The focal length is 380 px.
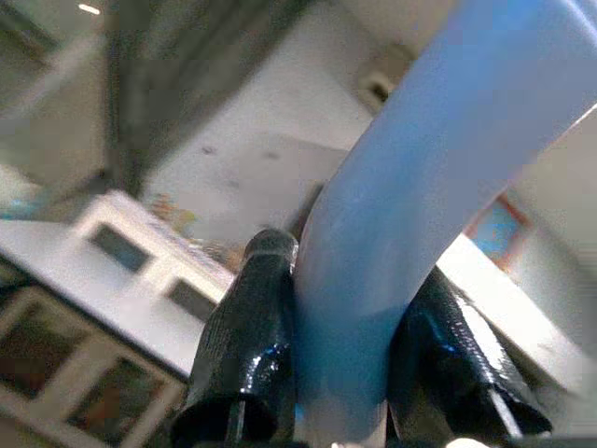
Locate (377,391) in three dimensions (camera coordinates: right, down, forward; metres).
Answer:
(0.015, 0.033, 0.071)

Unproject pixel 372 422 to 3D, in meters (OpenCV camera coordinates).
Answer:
(0.015, 0.040, 0.074)

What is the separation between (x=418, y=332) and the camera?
0.061m

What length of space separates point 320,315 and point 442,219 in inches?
1.01

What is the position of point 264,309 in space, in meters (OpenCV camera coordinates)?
(-0.006, 0.015, 0.061)

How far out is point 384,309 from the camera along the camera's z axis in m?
0.063

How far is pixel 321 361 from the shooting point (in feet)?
0.222

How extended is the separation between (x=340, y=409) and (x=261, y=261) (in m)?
0.032

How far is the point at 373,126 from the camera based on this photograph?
2.44 inches

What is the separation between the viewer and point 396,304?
62 millimetres

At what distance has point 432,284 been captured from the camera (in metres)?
0.066

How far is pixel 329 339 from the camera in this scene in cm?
6.6

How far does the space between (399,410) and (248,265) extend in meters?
0.038

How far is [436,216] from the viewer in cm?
5.7

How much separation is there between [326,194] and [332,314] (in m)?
0.020

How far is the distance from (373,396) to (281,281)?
1.11 inches

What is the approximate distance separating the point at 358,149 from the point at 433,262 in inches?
0.86

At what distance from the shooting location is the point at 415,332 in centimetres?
6.1
